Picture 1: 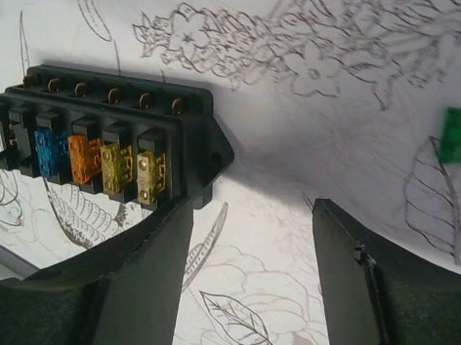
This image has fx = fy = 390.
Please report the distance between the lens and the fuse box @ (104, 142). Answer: 148 mm
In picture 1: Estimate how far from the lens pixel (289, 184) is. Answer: 156 mm
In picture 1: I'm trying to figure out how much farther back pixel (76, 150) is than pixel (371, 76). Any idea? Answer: 24 mm
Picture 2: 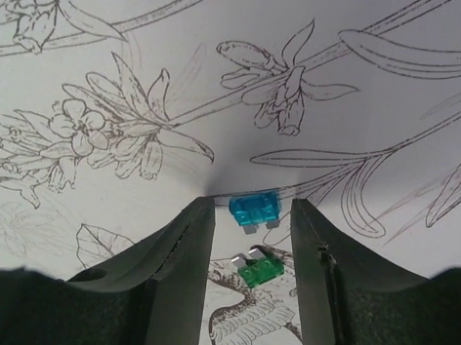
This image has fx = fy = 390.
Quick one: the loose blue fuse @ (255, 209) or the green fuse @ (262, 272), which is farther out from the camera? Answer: The green fuse
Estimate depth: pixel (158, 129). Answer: 134 mm
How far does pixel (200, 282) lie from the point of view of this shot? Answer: 117 mm
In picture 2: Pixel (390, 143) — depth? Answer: 135 mm
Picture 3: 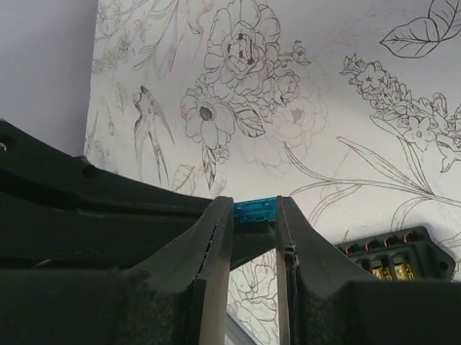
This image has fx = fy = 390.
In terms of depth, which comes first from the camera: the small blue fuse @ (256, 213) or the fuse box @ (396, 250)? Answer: The small blue fuse
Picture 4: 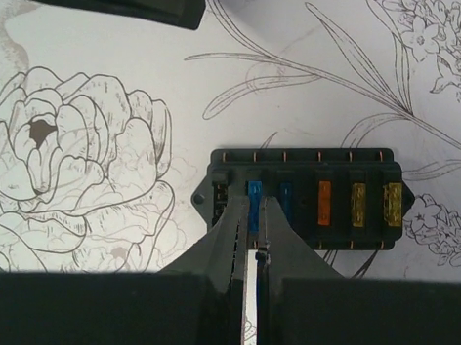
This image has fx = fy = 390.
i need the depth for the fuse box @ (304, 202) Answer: 174 mm
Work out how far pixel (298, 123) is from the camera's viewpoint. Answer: 203 mm
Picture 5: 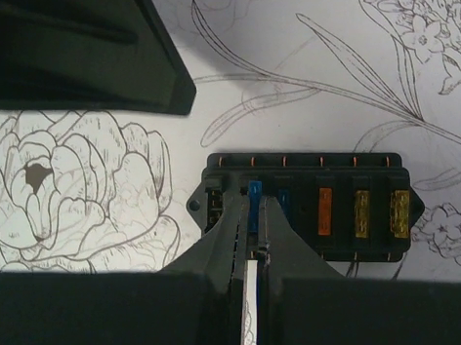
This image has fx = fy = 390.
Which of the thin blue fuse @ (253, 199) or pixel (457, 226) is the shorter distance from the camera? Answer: The thin blue fuse @ (253, 199)
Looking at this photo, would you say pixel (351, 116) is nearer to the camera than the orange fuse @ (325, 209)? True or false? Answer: False
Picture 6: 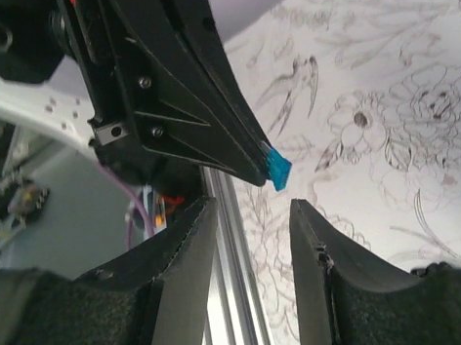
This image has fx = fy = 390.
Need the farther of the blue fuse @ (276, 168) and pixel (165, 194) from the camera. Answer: Pixel (165, 194)
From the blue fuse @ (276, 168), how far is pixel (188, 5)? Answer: 92 mm
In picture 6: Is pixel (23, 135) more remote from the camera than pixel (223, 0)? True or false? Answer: True
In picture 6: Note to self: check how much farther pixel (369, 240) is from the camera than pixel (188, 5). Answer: 190 mm
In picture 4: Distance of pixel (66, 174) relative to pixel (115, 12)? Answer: 118 mm
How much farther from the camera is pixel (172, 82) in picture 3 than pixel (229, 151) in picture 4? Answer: 266 mm
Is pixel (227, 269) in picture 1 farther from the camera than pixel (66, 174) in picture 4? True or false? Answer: False
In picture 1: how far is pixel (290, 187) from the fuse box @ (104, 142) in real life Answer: 75 mm
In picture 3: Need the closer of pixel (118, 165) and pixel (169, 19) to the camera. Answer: Pixel (169, 19)
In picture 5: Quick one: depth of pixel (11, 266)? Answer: 217 mm
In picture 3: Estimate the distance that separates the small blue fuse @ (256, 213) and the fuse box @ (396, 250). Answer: 128 mm
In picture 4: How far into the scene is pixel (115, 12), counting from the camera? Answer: 127 mm
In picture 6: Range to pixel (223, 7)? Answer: 695 mm
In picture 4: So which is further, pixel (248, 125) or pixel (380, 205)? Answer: Pixel (248, 125)
